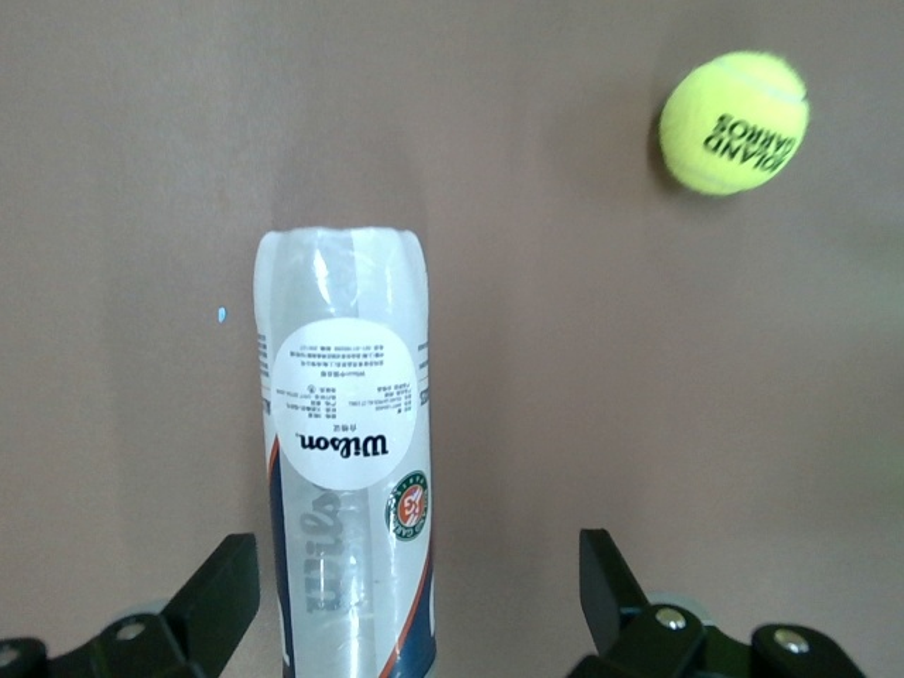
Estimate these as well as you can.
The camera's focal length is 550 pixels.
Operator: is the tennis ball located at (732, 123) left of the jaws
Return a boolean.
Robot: False
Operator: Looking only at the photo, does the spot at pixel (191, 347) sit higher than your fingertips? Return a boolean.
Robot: True
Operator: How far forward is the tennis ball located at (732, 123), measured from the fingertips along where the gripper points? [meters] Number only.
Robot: 0.109
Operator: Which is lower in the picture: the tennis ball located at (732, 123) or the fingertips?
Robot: The fingertips
